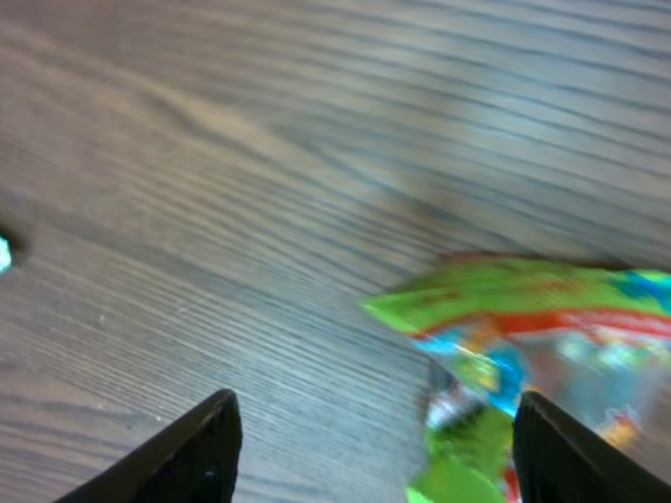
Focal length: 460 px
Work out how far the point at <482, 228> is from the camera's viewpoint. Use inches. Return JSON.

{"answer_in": 7.3}

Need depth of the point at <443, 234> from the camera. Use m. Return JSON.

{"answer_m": 0.191}

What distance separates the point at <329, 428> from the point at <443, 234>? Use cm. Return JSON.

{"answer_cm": 11.2}

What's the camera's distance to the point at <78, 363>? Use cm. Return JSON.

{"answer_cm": 24.6}

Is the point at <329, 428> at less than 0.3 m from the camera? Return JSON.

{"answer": true}

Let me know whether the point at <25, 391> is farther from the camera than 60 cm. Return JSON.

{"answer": false}

